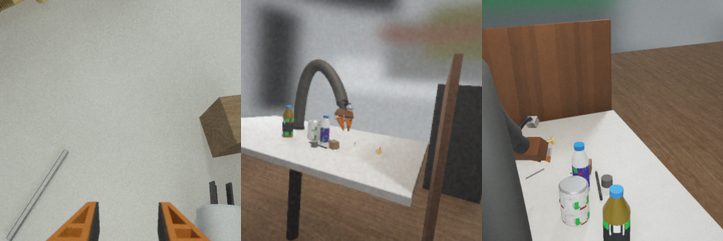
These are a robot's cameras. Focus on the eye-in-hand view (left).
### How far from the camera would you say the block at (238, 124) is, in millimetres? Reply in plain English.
The distance between the lens and the block at (238, 124) is 181 mm.

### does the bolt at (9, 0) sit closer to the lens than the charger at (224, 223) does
no

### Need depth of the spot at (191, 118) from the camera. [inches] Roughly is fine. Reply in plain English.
The range from the camera to the spot at (191, 118) is 9 in.

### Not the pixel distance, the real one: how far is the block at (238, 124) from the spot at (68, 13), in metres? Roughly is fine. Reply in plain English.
The direct distance between the block at (238, 124) and the spot at (68, 13) works out to 0.19 m.

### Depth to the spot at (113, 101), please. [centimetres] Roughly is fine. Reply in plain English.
The distance from the camera to the spot at (113, 101) is 22 cm.

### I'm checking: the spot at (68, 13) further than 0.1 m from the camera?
yes

